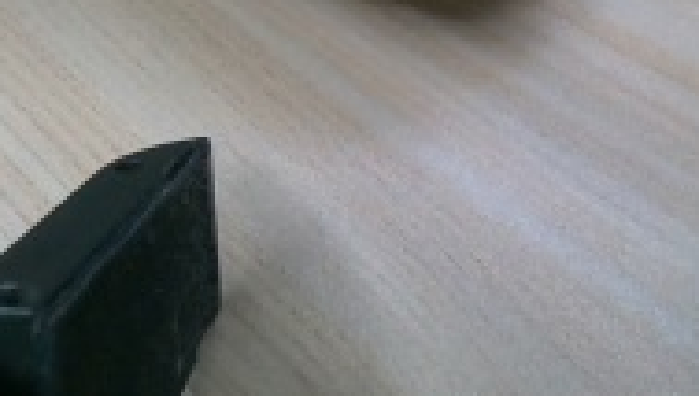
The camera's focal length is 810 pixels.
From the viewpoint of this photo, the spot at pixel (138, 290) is 0.075 meters away.
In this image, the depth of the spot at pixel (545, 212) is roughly 0.108 meters.
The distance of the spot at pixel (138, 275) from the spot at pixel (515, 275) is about 0.051 meters.
